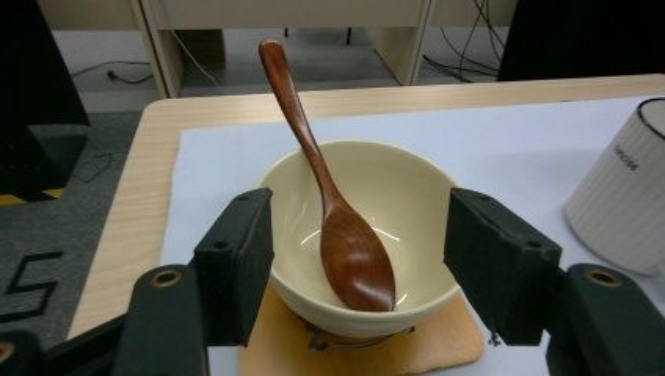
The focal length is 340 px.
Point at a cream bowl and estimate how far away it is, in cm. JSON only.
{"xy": [394, 185], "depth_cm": 22.8}
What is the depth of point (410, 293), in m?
0.203
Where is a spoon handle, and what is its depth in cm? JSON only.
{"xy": [270, 50], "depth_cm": 21.5}
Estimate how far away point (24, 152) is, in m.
1.154
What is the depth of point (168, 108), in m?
0.400
